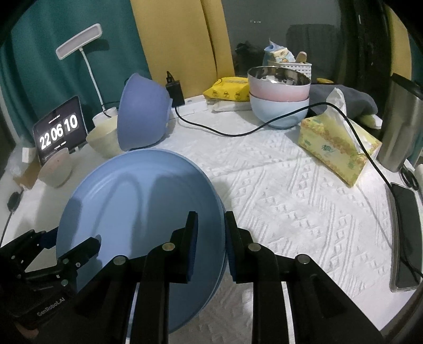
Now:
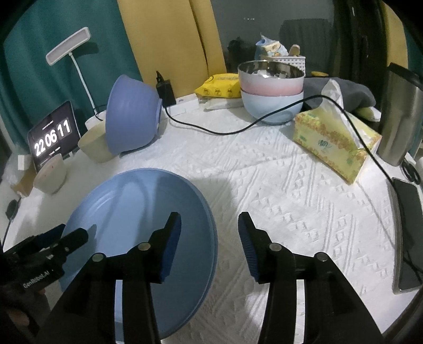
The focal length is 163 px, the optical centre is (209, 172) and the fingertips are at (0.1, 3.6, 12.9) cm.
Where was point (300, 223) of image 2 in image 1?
[304, 221]
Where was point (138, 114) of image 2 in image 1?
[150, 112]
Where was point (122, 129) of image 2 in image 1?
[133, 126]
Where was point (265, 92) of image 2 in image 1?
[273, 97]
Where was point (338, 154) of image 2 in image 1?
[340, 158]
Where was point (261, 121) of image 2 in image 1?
[268, 125]
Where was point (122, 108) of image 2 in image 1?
[134, 105]
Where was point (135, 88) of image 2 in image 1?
[147, 87]
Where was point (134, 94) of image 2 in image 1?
[147, 93]
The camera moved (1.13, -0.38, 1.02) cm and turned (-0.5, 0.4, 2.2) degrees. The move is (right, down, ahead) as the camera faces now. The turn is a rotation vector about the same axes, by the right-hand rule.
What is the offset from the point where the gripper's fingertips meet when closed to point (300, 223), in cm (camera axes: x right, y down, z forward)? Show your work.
Match in image 1: (304, 221)
Lens distortion: too large to triangulate
Estimated depth ≈ 14.2 cm
Right of the camera ≈ 9.3 cm
Down from the camera ≈ 5.2 cm
Offset = (right, down, depth) - fingertips = (9.3, 5.2, 14.2) - (0.1, 3.6, 12.9) = (9.2, 1.6, 1.3) cm
Between the fingers? no
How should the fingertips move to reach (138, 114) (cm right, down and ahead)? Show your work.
Match in image 1: (150, 112)
Lens distortion: too large to triangulate
Estimated depth ≈ 23.9 cm
Right of the camera ≈ -11.6 cm
Down from the camera ≈ -9.7 cm
Offset = (right, down, depth) - fingertips = (-11.6, -9.7, 23.9) - (0.1, 3.6, 12.9) = (-11.7, -13.3, 11.0) cm
Between the fingers? no
